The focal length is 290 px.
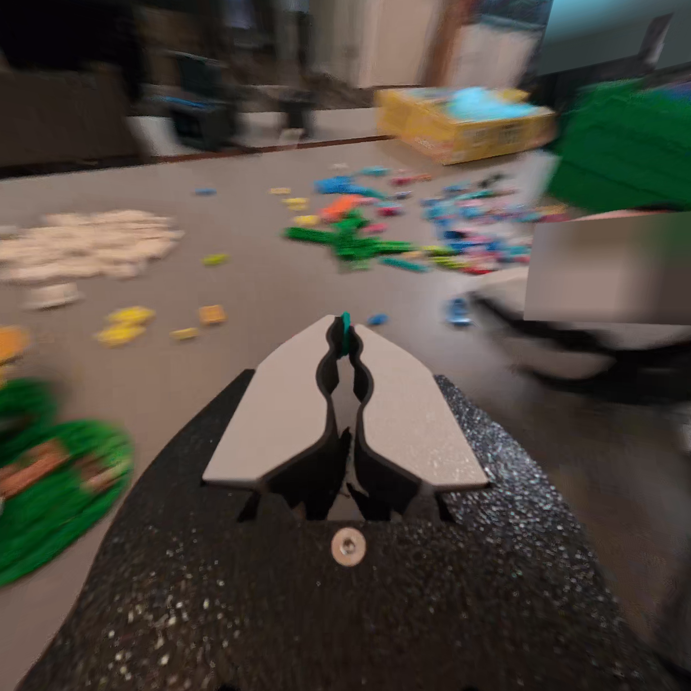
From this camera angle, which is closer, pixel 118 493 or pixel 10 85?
pixel 118 493

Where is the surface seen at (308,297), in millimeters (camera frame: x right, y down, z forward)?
(-33, -42, 256)

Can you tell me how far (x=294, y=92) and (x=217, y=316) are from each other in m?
0.477

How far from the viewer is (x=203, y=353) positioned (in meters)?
0.208

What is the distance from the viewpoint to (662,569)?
6.12 inches

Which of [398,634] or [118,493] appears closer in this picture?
[398,634]

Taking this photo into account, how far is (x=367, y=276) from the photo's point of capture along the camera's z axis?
0.285m

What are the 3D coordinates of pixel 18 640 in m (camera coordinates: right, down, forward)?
(-0.130, 0.117, 0.115)

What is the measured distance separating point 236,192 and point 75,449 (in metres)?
0.315

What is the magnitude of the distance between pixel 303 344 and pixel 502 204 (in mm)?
450

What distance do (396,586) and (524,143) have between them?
0.774 meters

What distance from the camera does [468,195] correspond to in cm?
41.7

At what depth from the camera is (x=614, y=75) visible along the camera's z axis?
4.063 feet

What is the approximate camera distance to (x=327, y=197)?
377mm

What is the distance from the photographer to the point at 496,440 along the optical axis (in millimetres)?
73

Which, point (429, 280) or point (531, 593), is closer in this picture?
point (531, 593)

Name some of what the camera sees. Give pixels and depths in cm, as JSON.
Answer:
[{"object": "grey table", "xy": [223, 358], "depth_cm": 20.7}, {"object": "yellow cardboard box", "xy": [460, 122], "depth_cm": 44.8}]

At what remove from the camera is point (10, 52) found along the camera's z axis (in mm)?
1074
